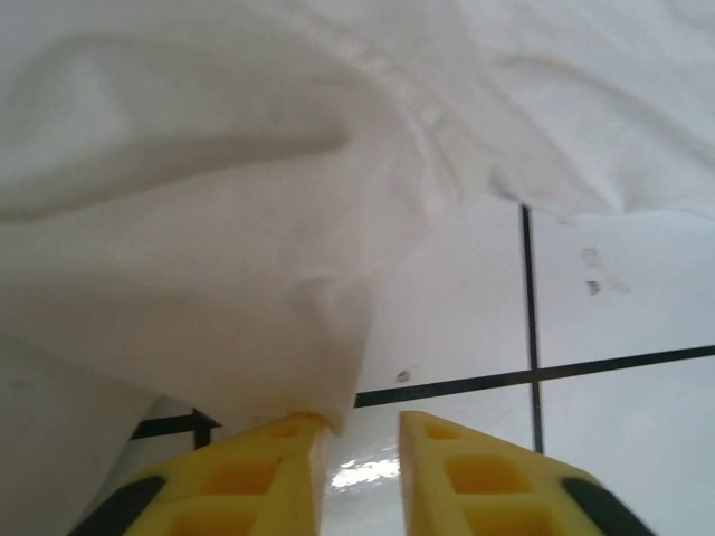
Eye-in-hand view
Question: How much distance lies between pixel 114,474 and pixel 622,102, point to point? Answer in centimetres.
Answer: 19.0

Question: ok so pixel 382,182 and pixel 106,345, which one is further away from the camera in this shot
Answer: pixel 382,182

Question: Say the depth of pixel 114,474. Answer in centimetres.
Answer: 9.8

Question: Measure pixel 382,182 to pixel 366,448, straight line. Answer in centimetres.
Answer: 7.3

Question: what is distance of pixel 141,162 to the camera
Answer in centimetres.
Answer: 10.3

